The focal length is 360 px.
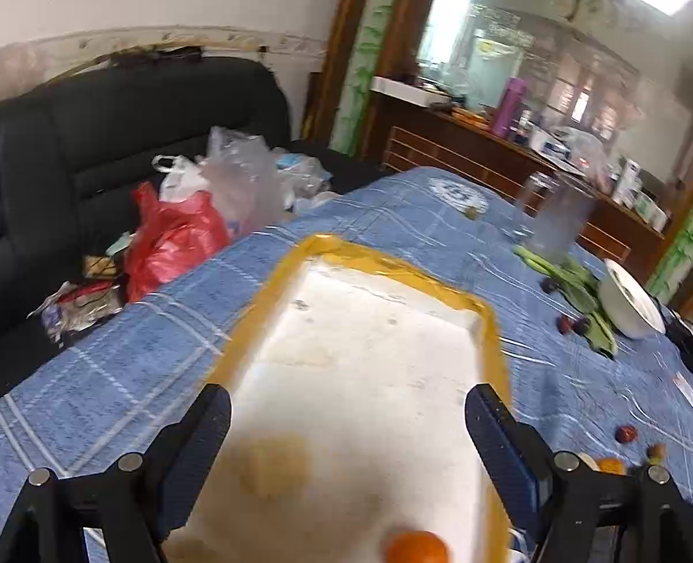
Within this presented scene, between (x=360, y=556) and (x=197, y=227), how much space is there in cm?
61.1

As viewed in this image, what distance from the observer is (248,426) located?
0.21m

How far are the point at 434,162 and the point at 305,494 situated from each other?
4.022 ft

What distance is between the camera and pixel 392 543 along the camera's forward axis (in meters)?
0.15

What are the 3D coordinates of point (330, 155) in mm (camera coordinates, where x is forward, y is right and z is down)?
(1305, -63, -486)

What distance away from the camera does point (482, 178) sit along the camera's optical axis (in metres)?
1.14

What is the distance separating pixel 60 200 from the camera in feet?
1.96

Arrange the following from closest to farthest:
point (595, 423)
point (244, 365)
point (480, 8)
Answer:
point (244, 365) → point (595, 423) → point (480, 8)

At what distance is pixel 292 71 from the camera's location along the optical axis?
1.43 m

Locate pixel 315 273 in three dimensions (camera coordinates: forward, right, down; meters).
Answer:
(0.336, -0.029, -0.008)

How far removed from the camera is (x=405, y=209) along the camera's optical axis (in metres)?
0.52

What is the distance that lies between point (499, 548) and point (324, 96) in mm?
1589

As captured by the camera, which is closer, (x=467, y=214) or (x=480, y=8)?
(x=467, y=214)

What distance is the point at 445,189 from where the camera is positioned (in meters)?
0.63

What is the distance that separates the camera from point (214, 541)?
14.3 centimetres

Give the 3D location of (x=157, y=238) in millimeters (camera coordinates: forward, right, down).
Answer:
(603, -359, -83)

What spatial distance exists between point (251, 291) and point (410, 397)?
161 mm

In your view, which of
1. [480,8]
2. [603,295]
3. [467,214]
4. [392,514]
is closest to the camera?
[392,514]

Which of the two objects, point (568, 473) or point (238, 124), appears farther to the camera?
point (238, 124)

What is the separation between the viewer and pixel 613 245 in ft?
3.20

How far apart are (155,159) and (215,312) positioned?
72.6 centimetres

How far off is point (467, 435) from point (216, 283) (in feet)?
0.80

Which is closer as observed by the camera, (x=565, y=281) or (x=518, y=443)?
(x=518, y=443)
